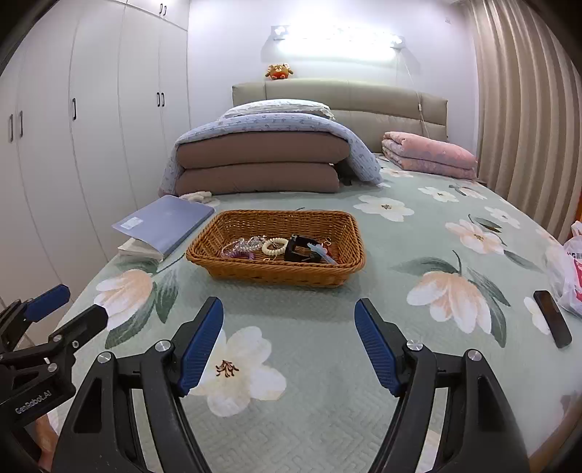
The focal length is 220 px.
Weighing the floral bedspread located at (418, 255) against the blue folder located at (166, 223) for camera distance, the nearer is the floral bedspread.
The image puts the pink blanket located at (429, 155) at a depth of 42.1 in.
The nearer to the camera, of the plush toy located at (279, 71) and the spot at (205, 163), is the spot at (205, 163).
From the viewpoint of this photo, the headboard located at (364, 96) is 55.4 in away.
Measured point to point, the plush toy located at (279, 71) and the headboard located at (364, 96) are 28.0 in apart.
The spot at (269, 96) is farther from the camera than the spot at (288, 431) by 51.6 in.
